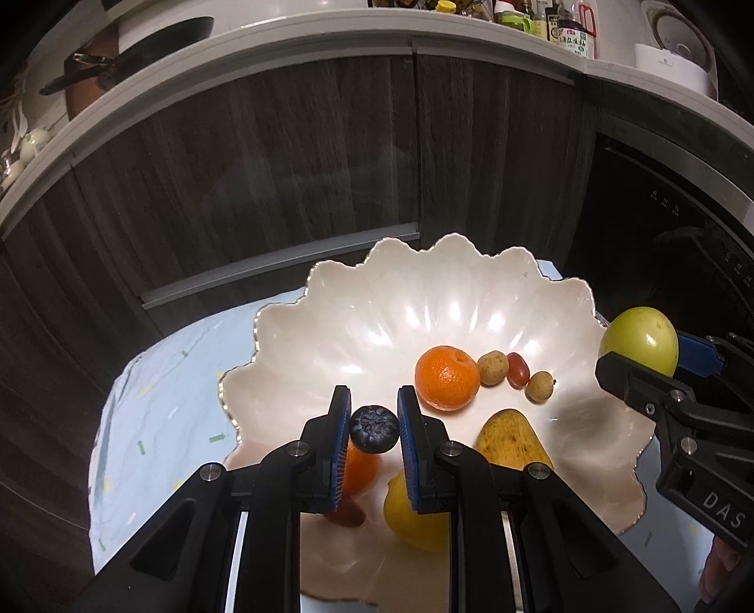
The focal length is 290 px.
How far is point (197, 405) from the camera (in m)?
0.223
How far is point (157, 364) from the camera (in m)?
0.257
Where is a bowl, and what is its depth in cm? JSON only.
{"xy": [330, 340], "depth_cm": 23.3}
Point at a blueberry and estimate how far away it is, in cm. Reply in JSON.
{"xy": [373, 429], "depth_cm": 11.1}
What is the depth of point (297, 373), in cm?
20.8
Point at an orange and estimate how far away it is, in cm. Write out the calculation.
Position in the image: (446, 377)
Opposite edges: (434, 409), (459, 348)
Span in the image = √((459 - 434)² + (409 - 348)²) = 66 px
Real span ≈ 4.5 cm
Depth = focal length · real span / span in the image = 290 · 4.5 / 66 = 19.8 cm
